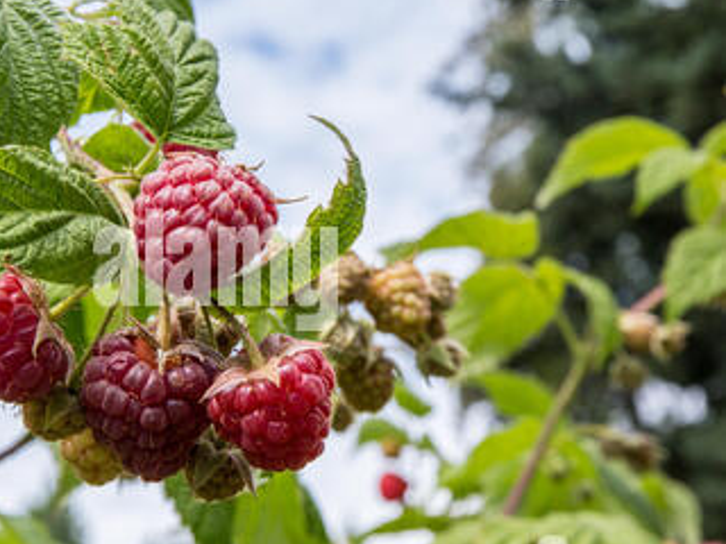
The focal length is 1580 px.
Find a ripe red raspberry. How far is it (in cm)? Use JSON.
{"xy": [146, 402], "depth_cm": 22.1}
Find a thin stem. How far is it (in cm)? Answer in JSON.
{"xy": [529, 470], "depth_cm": 46.3}
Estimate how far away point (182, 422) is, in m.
0.226
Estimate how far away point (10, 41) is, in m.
0.237
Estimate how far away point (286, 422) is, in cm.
22.0
